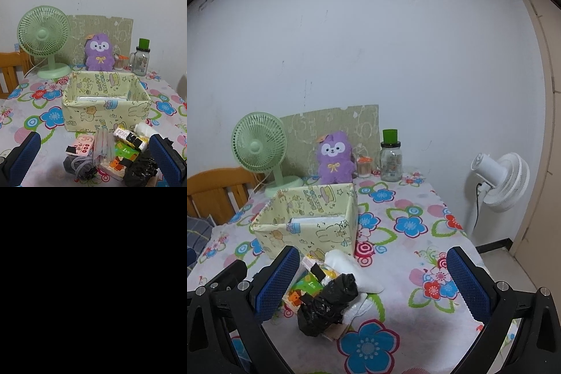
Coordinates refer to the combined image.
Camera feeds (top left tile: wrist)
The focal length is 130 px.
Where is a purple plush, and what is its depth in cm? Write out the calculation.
Position in the image: (99, 53)
Endpoints: (85, 53), (113, 51)
Apparent span = √((113 − 85)² + (53 − 51)²) = 28 px
True span ≈ 14.0 cm
Distance from the camera = focal length × true span ÷ apparent span = 130 × 14.0 ÷ 28 = 65.0 cm
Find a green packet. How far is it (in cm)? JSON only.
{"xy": [126, 152], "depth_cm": 24.3}
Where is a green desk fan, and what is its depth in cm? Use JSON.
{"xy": [44, 41], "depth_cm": 44.3}
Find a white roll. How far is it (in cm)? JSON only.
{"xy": [143, 130], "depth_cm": 25.1}
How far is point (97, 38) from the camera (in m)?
0.630
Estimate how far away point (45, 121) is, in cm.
34.3
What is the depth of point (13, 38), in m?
0.610
